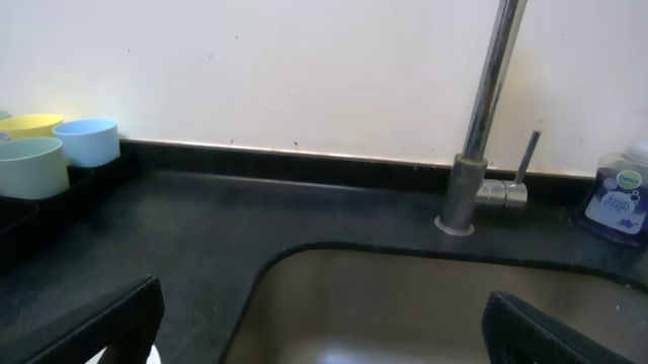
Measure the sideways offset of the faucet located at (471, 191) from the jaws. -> 0.17 meters right
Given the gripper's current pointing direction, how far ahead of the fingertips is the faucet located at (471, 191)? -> 0.27 meters
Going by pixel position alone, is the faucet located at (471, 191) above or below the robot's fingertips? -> above
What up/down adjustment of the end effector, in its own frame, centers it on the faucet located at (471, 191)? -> 0.11 meters down
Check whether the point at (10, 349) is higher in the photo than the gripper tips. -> no
